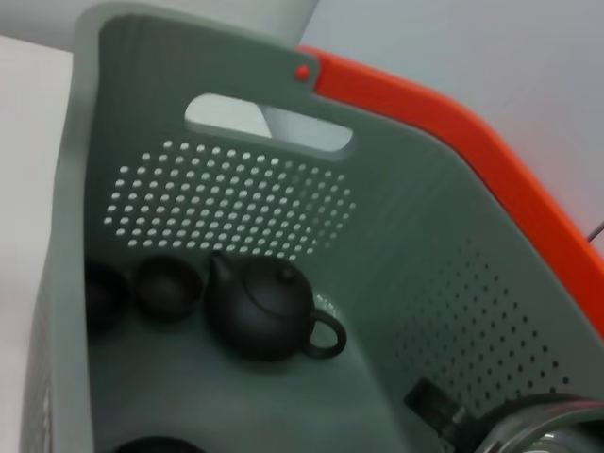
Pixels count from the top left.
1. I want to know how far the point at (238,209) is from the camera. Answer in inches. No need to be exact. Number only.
16
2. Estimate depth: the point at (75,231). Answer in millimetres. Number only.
203
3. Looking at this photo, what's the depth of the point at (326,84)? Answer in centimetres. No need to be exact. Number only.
34
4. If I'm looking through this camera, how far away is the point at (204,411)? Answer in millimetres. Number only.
360
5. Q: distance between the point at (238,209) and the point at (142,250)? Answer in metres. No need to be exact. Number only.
0.07
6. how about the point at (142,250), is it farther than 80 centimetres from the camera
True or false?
false
